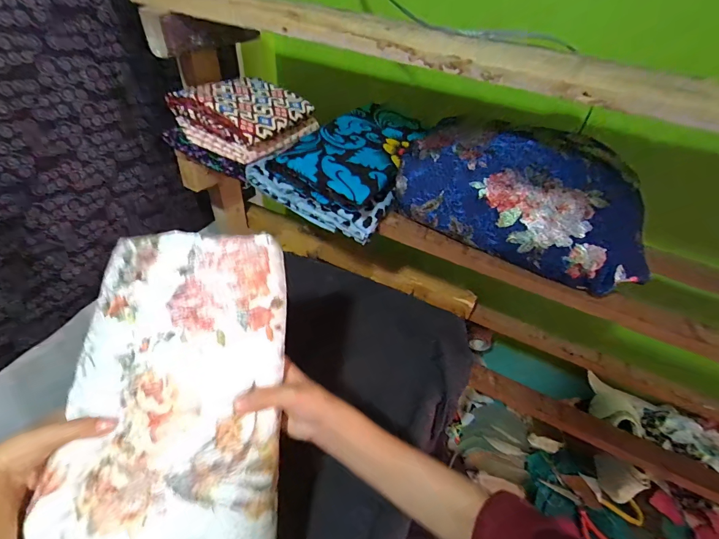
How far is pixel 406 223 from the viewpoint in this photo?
509mm

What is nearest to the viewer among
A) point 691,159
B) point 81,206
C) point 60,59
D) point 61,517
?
point 61,517

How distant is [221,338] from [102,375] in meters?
0.114

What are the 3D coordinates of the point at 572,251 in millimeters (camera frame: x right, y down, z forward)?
(241, -21, 404)

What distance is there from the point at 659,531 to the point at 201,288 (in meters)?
0.892

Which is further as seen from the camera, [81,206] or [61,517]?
[81,206]

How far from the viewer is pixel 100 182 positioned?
0.594m

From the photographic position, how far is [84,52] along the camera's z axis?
50.6cm

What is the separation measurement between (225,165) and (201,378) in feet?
1.155

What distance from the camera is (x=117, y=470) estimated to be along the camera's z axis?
297 mm

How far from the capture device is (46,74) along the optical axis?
478mm

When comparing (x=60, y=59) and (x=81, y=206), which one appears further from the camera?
(x=81, y=206)

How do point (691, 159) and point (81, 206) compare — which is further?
point (81, 206)

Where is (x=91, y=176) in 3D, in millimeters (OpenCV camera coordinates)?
(-434, -152, 578)

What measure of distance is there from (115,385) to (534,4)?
0.689 meters

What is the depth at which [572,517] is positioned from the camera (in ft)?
2.133

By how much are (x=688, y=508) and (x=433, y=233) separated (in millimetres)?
740

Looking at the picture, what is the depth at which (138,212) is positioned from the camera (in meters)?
0.673

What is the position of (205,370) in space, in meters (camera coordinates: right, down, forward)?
(-0.138, 0.090, 0.319)

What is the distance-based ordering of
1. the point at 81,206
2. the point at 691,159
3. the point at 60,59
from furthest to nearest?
the point at 81,206 → the point at 60,59 → the point at 691,159

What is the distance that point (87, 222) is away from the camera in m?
0.594

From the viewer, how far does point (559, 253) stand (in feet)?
1.350

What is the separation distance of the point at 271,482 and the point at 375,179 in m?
0.370
